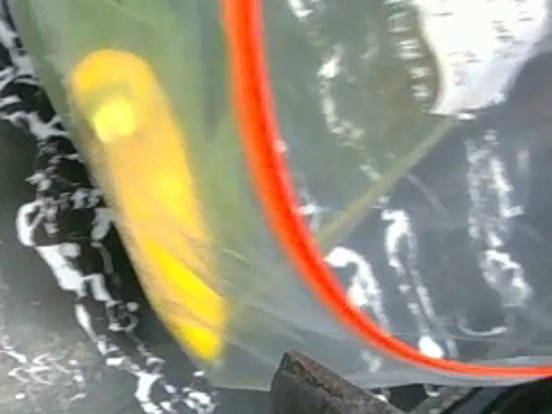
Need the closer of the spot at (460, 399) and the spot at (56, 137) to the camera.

The spot at (56, 137)

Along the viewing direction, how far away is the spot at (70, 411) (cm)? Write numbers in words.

Thirty-eight centimetres

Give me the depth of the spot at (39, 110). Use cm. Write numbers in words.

Thirty-nine centimetres

